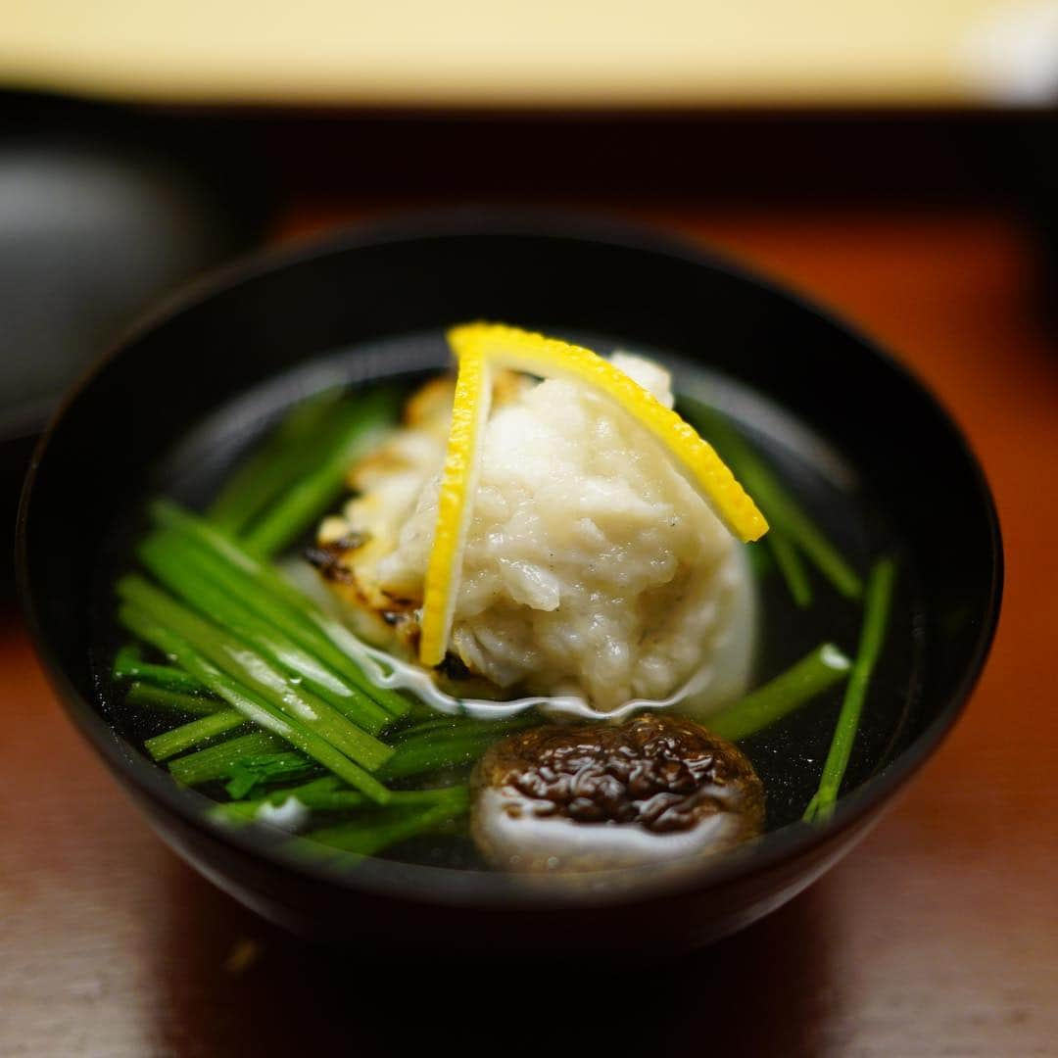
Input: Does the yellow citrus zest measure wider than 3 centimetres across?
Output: yes
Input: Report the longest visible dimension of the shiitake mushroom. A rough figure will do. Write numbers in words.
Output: three centimetres
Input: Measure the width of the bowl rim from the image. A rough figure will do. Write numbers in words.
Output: eleven centimetres
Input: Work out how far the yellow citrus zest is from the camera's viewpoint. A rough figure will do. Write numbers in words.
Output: twenty-two centimetres
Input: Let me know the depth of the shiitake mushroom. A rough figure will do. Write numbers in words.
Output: twenty-one centimetres
